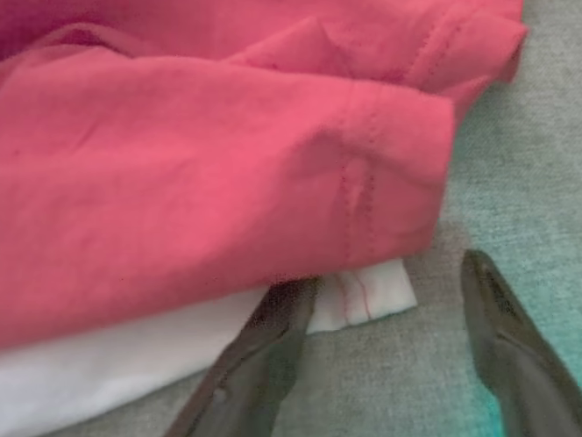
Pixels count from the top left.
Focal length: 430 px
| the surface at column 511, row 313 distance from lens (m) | 0.076 |
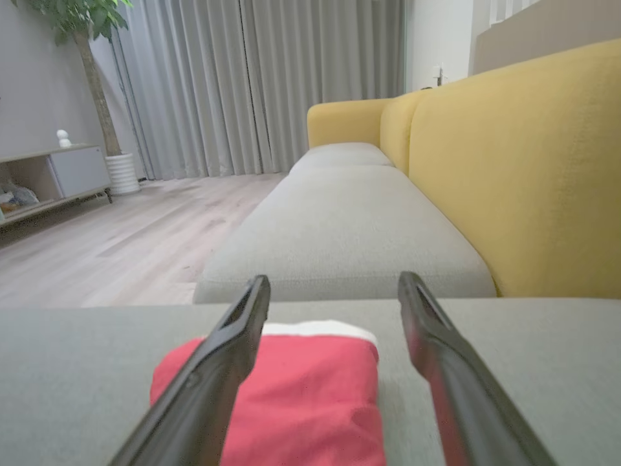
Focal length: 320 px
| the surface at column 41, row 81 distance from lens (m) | 2.670 |
